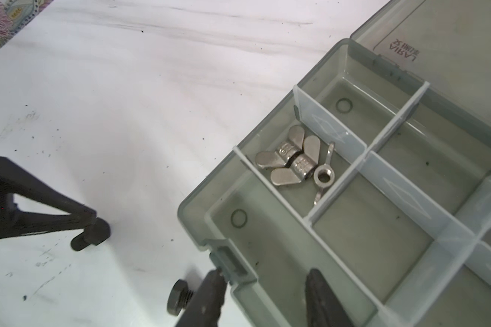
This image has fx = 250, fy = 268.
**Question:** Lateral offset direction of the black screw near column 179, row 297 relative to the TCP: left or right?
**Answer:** Aligning the TCP with the black screw near column 179, row 297 requires a shift to the left.

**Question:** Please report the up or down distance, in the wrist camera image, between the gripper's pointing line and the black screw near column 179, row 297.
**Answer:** In the eye-in-hand camera, the up/down gap between the gripper's aim and the black screw near column 179, row 297 is 10.6 cm down.

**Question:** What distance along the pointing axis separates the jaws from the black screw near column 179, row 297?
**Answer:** The approach-axis offset between the TCP and the black screw near column 179, row 297 is 6.3 cm.

